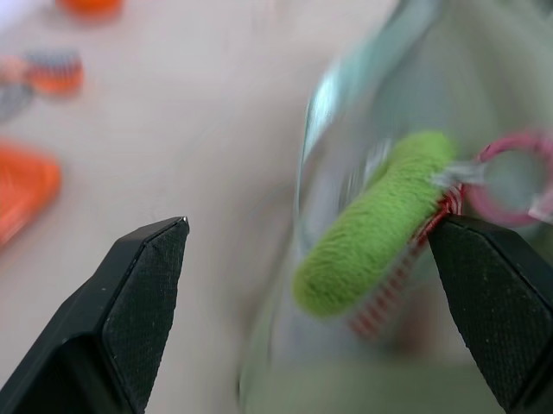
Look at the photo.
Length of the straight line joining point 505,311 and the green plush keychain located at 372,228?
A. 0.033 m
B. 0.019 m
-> A
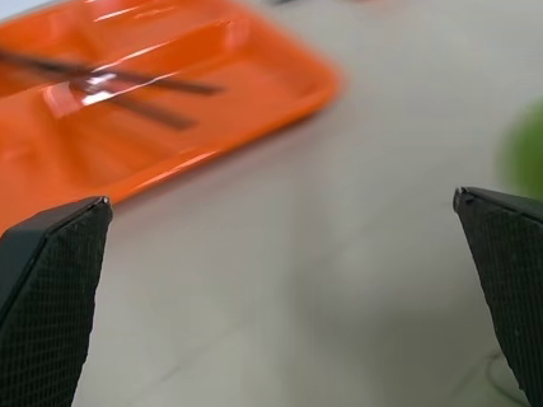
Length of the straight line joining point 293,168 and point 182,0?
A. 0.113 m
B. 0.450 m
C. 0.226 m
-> C
